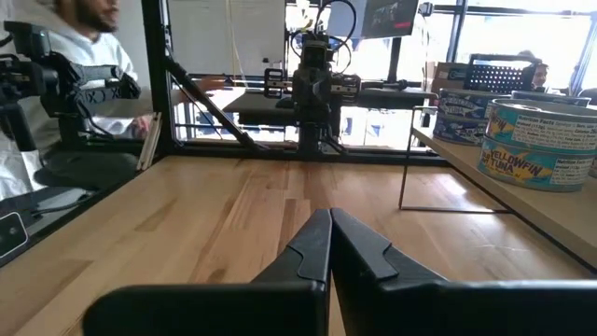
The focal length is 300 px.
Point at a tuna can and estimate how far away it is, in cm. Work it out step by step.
Pixel: (542, 171)
Opposite edges: (531, 187), (537, 151)
Span in the image = √((537 − 531)² + (187 − 151)²) = 36 px
True span ≈ 3.1 cm
Distance from the camera = focal length × true span ÷ span in the image = 300 × 3.1 ÷ 36 = 25.8 cm
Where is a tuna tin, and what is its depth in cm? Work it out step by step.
Pixel: (463, 103)
Opposite edges: (472, 117), (475, 90)
Span in the image = √((475 − 472)² + (117 − 90)²) = 27 px
True span ≈ 3.4 cm
Distance from the camera = focal length × true span ÷ span in the image = 300 × 3.4 ÷ 27 = 37.8 cm
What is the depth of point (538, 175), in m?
0.251
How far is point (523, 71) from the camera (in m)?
2.417
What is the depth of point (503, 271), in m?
0.386
